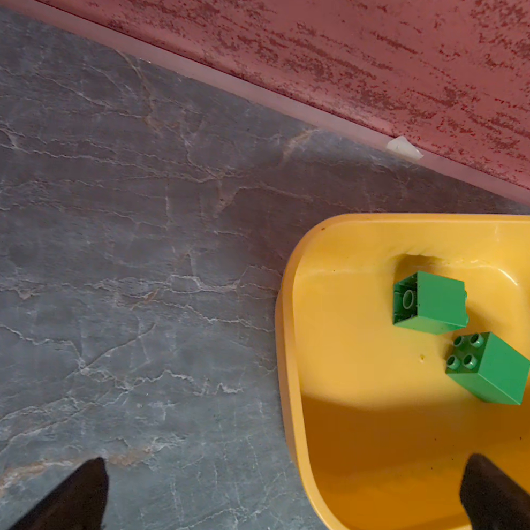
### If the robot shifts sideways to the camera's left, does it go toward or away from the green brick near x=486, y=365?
away from

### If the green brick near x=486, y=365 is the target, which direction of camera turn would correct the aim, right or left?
right

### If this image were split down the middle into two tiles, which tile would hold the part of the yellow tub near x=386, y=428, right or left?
right

